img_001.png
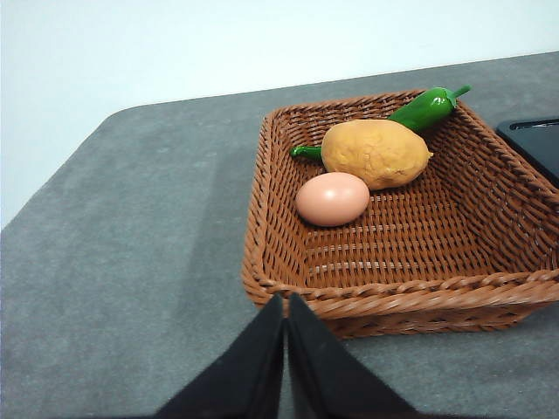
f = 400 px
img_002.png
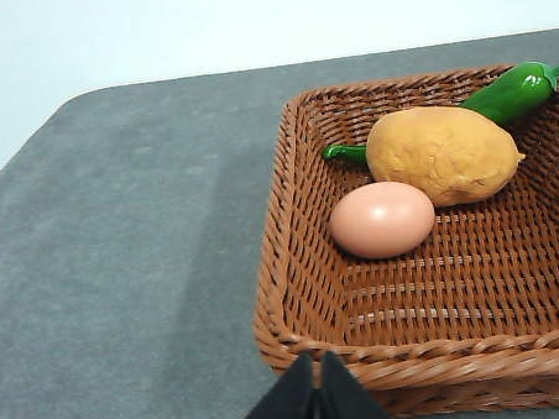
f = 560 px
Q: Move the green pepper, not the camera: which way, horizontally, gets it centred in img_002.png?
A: Left.
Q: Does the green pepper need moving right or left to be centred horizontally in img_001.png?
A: Left.
